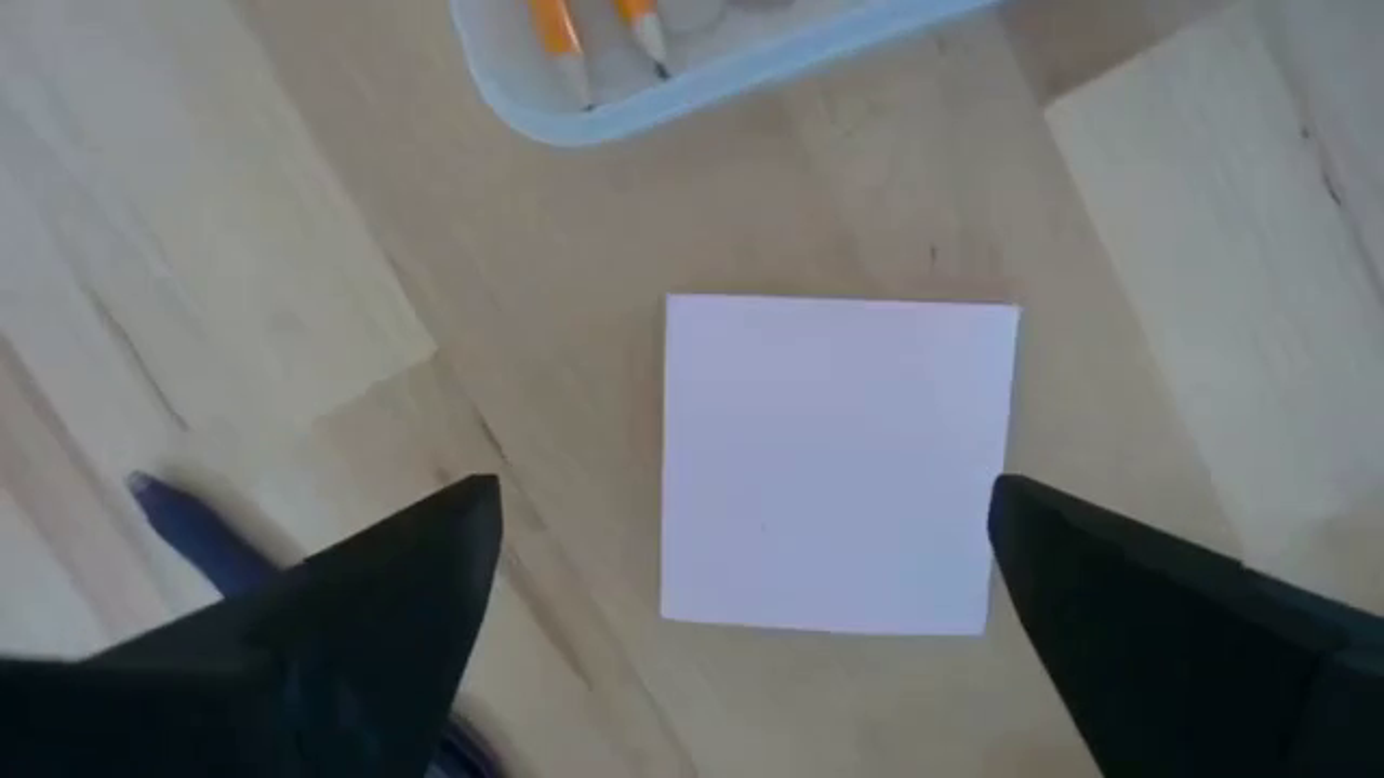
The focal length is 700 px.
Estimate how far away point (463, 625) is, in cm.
9.1
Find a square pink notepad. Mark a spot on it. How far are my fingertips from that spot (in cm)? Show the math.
Where the fingertips would meet: at (757, 512), depth ≈ 10.9 cm
Square pink notepad: at (837, 396), depth ≈ 15.7 cm
Ahead = object depth - fingertip depth = 15.7 - 10.9 = 4.8 cm
Right of the fingertips ≈ 2.3 cm
Down from the fingertips ≈ -1.8 cm
Straight-line distance = sqrt(ahead^2 + right^2 + down^2) = sqrt(4.8^2 + 2.3^2 + (-1.8)^2) = 5.6 cm
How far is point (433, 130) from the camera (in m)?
0.157
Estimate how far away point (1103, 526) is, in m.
0.086
